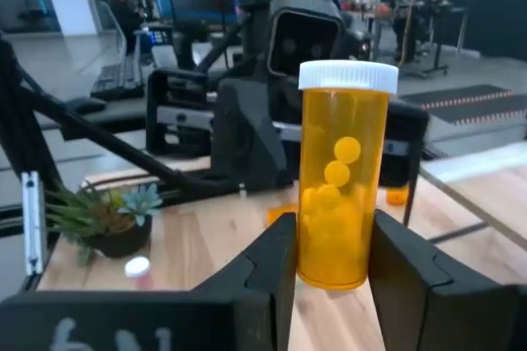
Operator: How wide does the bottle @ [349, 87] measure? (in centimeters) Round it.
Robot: That'd be about 2 centimeters.
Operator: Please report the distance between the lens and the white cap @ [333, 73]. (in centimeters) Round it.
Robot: The camera is 8 centimeters from the white cap @ [333, 73].
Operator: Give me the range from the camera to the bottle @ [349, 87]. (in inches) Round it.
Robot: Close to 3 inches.
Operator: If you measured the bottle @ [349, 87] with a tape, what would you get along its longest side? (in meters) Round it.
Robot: Looks like 0.06 meters.
